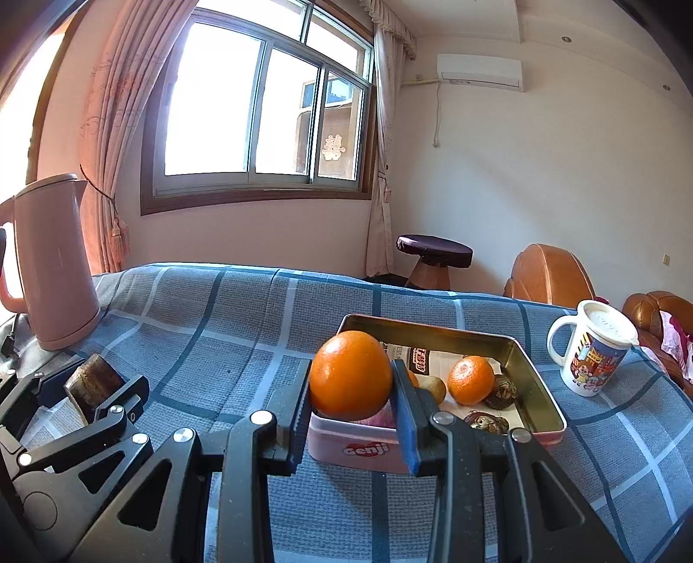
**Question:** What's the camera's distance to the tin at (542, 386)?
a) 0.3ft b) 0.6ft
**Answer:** b

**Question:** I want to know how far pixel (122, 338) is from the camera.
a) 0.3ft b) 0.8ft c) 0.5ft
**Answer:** b

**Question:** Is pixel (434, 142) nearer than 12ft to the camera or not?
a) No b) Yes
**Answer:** b

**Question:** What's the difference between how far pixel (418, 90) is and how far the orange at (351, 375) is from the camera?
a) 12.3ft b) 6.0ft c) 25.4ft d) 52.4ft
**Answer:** b

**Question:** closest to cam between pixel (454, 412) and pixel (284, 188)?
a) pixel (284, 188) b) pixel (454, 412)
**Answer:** b

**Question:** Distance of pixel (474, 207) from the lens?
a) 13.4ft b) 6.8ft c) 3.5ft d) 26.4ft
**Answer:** b

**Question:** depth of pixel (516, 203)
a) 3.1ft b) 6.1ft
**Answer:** b

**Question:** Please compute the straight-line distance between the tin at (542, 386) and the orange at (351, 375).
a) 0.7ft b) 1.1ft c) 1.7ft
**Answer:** a

